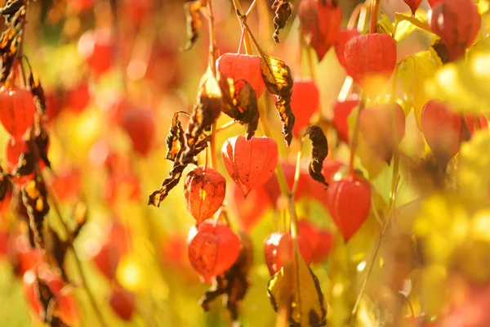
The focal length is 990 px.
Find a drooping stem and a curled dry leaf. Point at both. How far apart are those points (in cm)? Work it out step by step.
Drooping stem: pixel (355, 134), depth ≈ 92.1 cm
Curled dry leaf: pixel (193, 134), depth ≈ 73.5 cm
Gap across the image ≈ 14.1 cm
Depth gap = 92.1 − 73.5 = 18.6 cm
Distance = √(gap across the image² + depth gap²) = √(14.1² + 18.6²) = 23.3 cm
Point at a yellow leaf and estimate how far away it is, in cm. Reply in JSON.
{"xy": [417, 79], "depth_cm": 88.9}
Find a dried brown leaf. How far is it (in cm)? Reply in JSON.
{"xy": [281, 90], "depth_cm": 79.3}
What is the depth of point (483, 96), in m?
0.610
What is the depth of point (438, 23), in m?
0.792
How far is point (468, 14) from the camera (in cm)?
78.5
